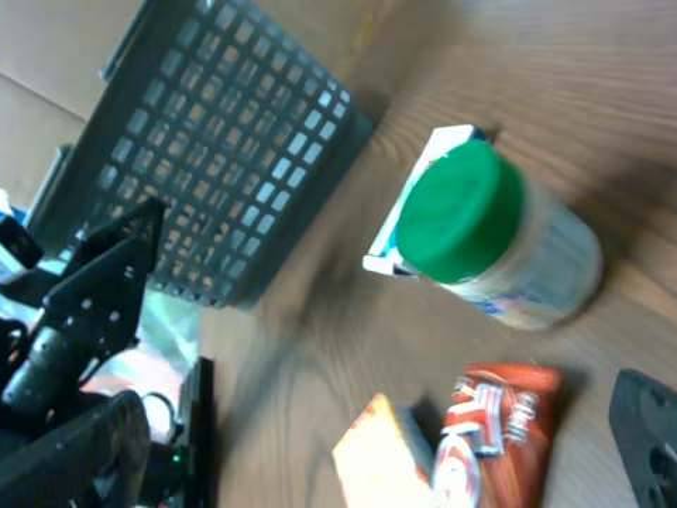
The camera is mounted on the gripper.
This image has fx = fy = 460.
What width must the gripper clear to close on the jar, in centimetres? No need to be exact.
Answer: 6 cm.
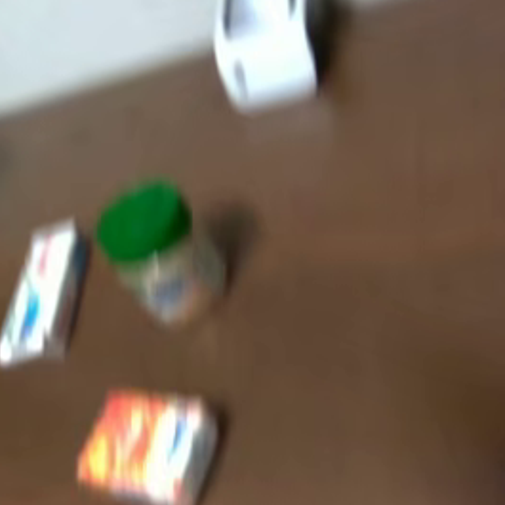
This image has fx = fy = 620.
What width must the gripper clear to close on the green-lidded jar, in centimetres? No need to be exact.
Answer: 6 cm.
